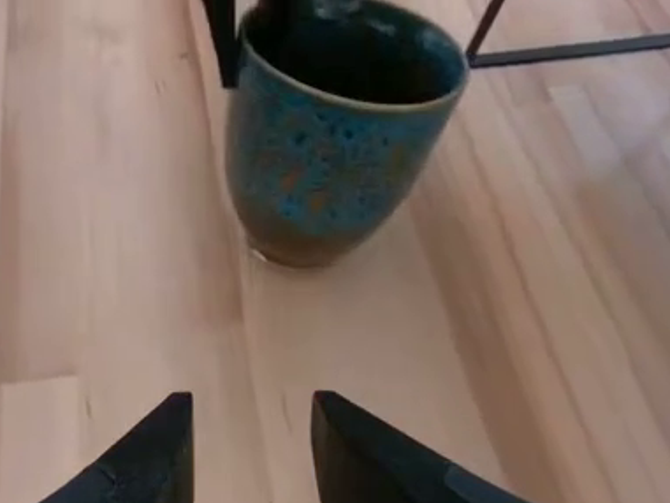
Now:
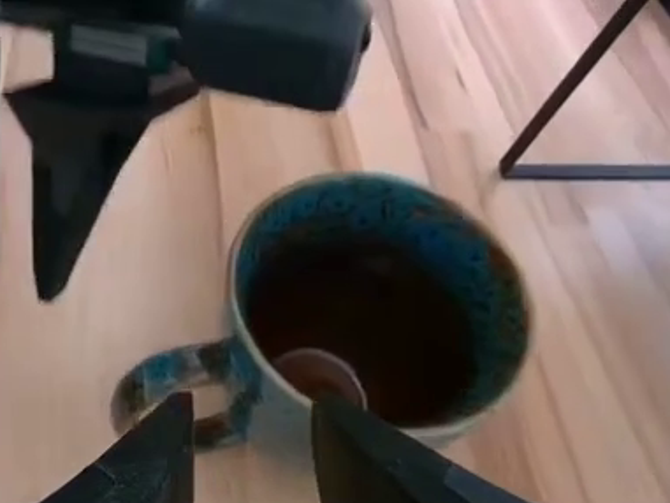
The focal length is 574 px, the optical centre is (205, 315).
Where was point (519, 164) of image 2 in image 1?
[485, 52]
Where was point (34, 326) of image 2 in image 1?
[55, 236]
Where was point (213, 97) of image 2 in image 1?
[196, 25]
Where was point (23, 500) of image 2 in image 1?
[62, 372]
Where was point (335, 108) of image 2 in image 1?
moved
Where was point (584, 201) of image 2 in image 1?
[548, 82]
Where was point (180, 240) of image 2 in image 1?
[175, 152]
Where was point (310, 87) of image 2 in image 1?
moved
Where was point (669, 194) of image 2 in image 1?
[631, 65]
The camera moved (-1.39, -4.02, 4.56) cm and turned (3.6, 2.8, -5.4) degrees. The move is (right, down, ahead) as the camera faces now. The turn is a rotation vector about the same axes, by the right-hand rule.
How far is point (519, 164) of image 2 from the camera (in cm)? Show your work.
Match in image 1: (485, 52)
Lens distortion: small
With the camera's turn undone = (485, 52) rotated by (-3.6, -2.8, 5.4) degrees = (465, 124)
Shift in x = 465 − 519 = -54 px
Pixels from centre = 465 − 205 = 260 px
Depth = (focal length × move right − pixels from centre × move ahead) ÷ shift = (574 × (-1.39) − 260 × 4.56) ÷ (-54) = (-797.86 − 1185.6) ÷ (-54) = -1983.46 ÷ (-54) = 36.7 cm
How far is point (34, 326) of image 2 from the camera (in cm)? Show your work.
Match in image 1: (55, 236)
Lens distortion: small
With the camera's turn undone = (55, 236) rotated by (-3.6, -2.8, 5.4) degrees = (32, 256)
Shift in y = 256 − 326 = -70 px
Pixels from centre = 256 − 315 = -59 px
Depth = (focal length × move down − pixels from centre × move ahead) ÷ shift = (574 × (-4.02) − (-59) × 4.56) ÷ (-70) = (-2307.48 − (-269.04)) ÷ (-70) = -2038.44 ÷ (-70) = 29.1 cm
